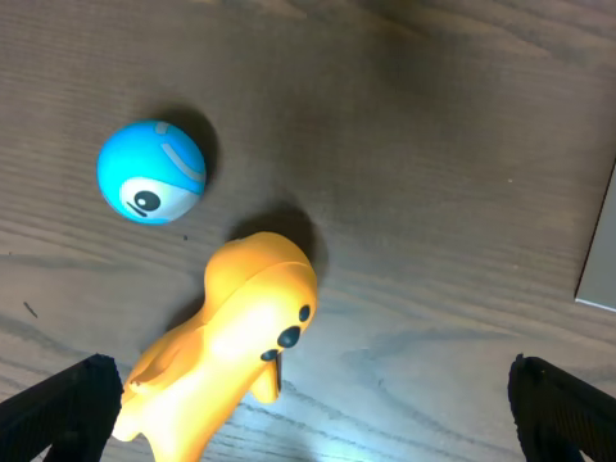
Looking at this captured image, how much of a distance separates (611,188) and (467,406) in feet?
0.547

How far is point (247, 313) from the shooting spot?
20.7cm

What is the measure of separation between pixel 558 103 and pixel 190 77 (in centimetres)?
24.0

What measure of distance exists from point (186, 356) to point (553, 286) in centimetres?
23.0

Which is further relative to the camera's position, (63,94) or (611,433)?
(63,94)

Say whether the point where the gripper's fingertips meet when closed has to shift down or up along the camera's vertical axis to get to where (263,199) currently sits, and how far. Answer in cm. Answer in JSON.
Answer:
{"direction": "up", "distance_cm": 5.4}

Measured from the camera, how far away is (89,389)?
8.6 cm

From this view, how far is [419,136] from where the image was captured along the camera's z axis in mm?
269

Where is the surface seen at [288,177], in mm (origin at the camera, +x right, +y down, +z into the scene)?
(-13, -35, 271)

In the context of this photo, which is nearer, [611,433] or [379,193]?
[611,433]

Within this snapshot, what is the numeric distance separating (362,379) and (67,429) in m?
0.218

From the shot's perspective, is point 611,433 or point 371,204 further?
point 371,204

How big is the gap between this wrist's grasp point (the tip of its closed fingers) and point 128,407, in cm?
14.8

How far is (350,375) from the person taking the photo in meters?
0.273

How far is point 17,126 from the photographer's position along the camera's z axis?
27.6 cm

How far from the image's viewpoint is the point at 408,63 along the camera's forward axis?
269 millimetres

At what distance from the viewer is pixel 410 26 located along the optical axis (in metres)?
0.268

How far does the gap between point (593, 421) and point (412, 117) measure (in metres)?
0.230

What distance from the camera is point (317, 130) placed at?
271mm

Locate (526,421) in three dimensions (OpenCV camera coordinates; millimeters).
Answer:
(46, 40, 86)

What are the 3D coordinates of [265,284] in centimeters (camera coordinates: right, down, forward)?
(-2.1, 2.7, 20.8)

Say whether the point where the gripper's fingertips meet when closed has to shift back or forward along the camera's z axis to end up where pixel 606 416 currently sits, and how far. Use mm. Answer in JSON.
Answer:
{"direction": "back", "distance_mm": 32}

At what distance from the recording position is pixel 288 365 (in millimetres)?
274

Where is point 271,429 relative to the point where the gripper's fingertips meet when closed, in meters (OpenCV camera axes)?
(-0.024, 0.097, 0.180)

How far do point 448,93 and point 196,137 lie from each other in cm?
16.6
